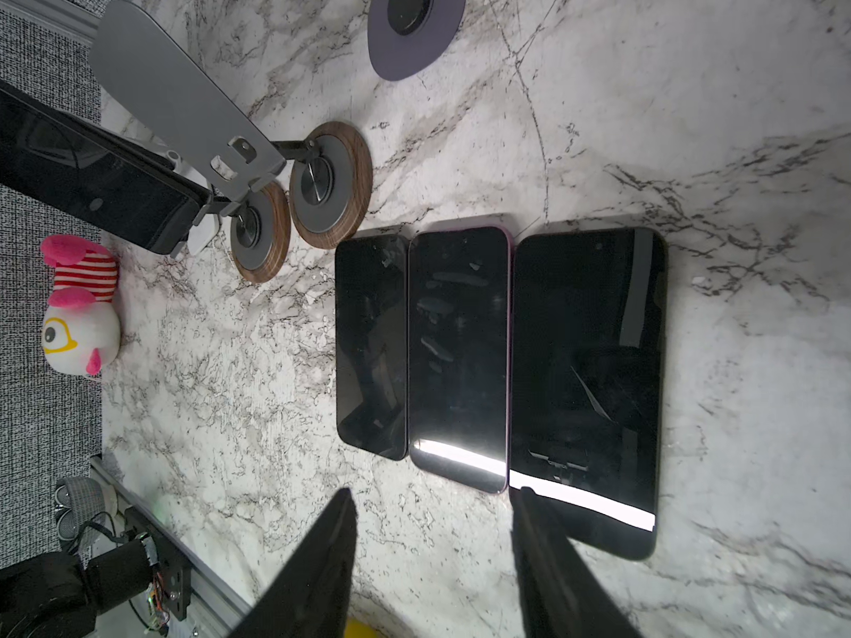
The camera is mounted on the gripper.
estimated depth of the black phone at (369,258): 0.254 m
